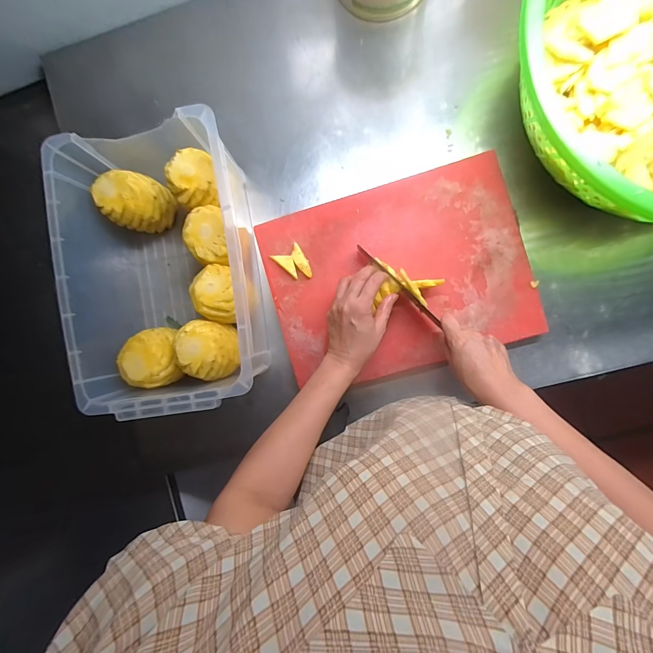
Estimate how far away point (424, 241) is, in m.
0.534
